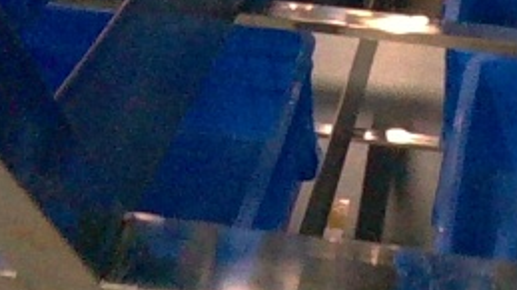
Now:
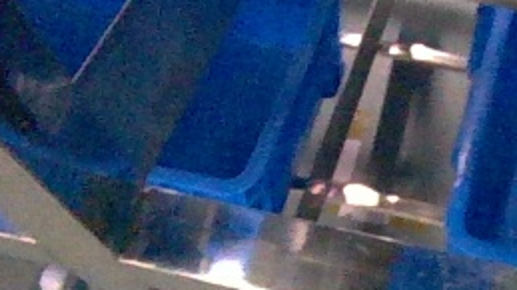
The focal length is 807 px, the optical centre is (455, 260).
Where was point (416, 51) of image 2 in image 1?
[391, 135]
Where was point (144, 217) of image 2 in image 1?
[128, 240]
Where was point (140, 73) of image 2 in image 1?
[120, 107]
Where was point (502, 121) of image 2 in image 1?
[479, 180]
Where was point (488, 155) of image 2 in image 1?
[468, 210]
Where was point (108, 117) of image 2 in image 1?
[90, 143]
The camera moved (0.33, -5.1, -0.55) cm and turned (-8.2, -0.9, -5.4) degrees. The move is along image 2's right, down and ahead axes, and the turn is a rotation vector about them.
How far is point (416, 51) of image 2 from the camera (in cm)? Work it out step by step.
Match in image 1: (391, 135)
Lens distortion: small
Corrected for the turn = (391, 135) rotated by (8.2, 0.9, 5.4) degrees = (420, 8)
Parallax in y = 8 - 51 = -43 px
Pixels from centre = 8 - 260 = -252 px
Depth = (focal length * move down - pixels from centre * move ahead) / parallax = (807 * (-5.1) - (-252) * (-0.55)) / (-43) = (-4115.7 - 138.6) / (-43) = -4254.3 / (-43) = 98.9 cm
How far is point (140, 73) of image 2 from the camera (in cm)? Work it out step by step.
Match in image 1: (120, 107)
Lens distortion: small
Corrected for the turn = (120, 107) rotated by (8.2, 0.9, 5.4) degrees = (143, -47)
Parallax in y = -47 - 73 = -120 px
Pixels from centre = -47 - 260 = -307 px
Depth = (focal length * move down - pixels from centre * move ahead) / parallax = (807 * (-5.1) - (-307) * (-0.55)) / (-120) = (-4115.7 - 168.85) / (-120) = -4284.55 / (-120) = 35.7 cm
